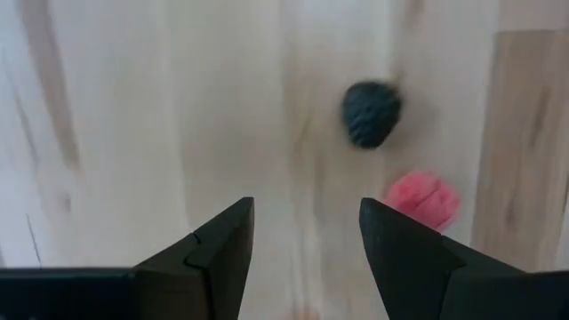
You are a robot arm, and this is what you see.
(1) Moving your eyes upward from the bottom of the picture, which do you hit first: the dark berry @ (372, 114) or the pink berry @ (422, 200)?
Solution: the pink berry
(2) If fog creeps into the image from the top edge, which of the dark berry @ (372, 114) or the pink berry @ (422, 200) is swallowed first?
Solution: the dark berry
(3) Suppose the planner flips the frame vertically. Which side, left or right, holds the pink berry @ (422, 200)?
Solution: right
